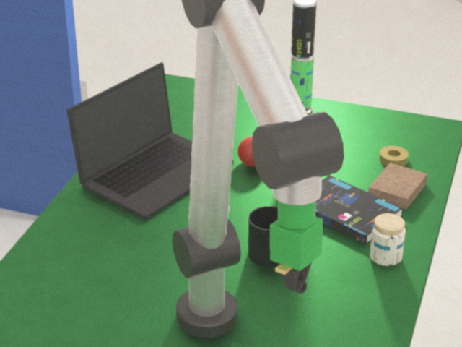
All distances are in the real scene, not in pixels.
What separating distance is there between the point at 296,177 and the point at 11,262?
3.018 feet

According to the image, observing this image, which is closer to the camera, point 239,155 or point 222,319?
point 222,319

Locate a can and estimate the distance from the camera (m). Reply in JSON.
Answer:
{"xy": [302, 79], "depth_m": 2.253}

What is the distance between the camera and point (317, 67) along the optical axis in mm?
4654

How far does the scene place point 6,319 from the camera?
6.274ft

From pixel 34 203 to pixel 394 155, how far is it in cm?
162.7

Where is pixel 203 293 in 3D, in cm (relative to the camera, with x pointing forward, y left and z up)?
(184.0, 5.1, -22.5)

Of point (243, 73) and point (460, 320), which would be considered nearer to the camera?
point (243, 73)

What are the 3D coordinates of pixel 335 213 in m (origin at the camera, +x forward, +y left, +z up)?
(2.181, -0.233, -0.090)

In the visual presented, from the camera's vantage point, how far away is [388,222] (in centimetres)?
202.9

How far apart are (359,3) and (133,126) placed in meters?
3.165

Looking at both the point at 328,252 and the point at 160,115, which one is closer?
the point at 328,252

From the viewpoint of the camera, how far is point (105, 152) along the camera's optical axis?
2330 millimetres

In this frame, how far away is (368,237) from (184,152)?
21.40 inches

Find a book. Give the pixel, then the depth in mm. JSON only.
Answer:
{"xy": [351, 208], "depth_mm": 2197}

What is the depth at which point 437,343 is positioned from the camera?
10.014 ft

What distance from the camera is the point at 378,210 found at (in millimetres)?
2191

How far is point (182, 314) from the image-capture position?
6.150 feet

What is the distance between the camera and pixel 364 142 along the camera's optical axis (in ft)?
8.149
